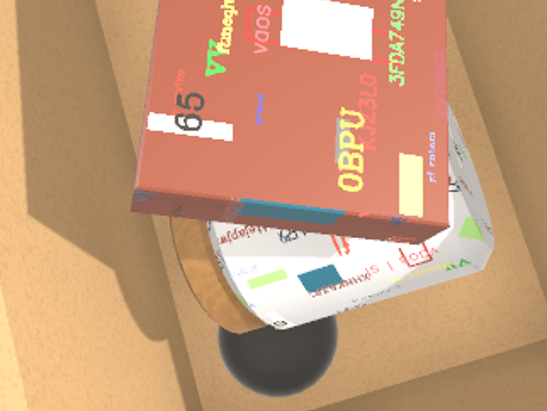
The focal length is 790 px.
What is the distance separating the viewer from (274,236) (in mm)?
272

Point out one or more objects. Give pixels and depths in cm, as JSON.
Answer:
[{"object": "box", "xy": [301, 14], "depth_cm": 22.8}]

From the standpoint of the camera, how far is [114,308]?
0.995ft

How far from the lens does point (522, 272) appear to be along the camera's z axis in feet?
1.34

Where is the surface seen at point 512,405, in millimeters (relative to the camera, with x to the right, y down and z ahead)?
(85, 71, 283)

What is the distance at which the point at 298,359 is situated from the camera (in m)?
0.34

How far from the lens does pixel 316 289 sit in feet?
0.91

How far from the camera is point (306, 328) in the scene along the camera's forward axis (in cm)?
33.8

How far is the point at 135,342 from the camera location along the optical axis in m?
0.32

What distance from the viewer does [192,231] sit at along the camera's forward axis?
11.26 inches

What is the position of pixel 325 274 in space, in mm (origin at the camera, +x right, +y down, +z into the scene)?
(18, 23, 273)
